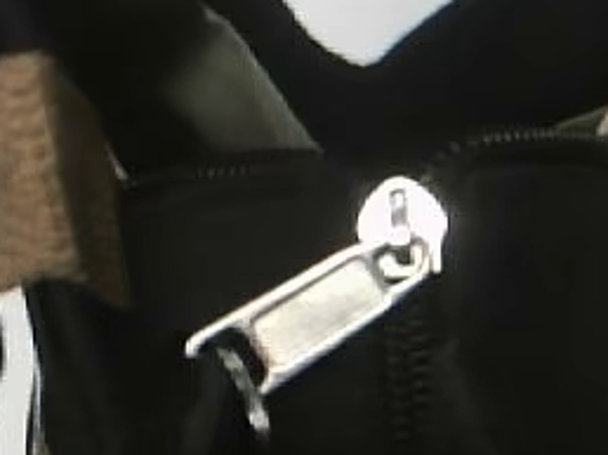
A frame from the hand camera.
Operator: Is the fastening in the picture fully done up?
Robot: No, it is partly open, with the two sides spread apart above the slider.
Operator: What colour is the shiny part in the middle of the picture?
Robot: Silver
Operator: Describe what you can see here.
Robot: A close-up of a metal zipper pull on black material, with a brown textured object at the left edge.
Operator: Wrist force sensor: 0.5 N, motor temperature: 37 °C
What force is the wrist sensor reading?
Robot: The wrist force sensor reads 0.5 N.
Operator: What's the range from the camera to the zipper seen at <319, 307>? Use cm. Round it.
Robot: approx. 12 cm
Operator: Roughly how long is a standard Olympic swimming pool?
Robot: 50 metres
